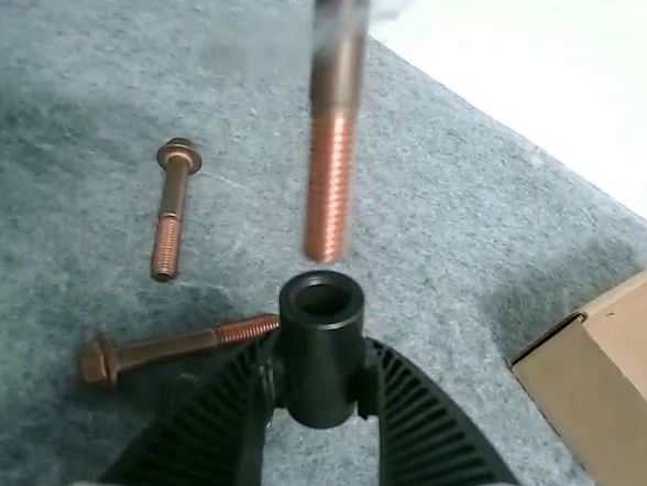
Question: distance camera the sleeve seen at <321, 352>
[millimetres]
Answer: 105 mm.

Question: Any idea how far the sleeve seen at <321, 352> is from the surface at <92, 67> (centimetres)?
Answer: 24.2 cm.

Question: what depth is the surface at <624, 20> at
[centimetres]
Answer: 32.7 cm.

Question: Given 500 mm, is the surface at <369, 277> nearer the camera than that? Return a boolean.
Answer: True

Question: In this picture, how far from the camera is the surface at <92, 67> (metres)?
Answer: 0.277 m.

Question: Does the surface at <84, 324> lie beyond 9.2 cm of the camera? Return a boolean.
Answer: True

